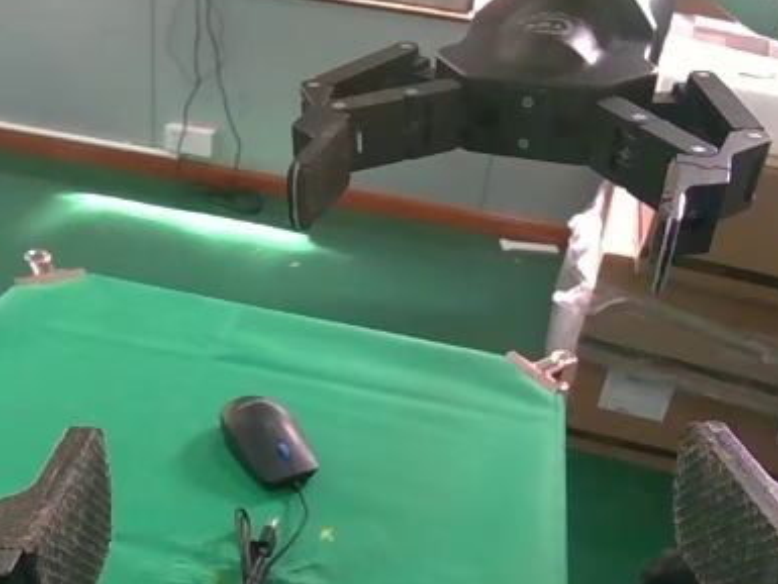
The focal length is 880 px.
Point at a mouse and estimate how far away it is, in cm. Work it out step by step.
Position in the image: (269, 439)
Edges: (237, 460), (299, 424)
Size in the image = √((299 - 237)² + (460 - 424)²) = 72 px
True size ≈ 5.9 cm
Distance = focal length × true size / size in the image = 880 × 5.9 / 72 = 72.1 cm
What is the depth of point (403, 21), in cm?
288.9
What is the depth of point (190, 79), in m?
3.140
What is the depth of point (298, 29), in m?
2.978
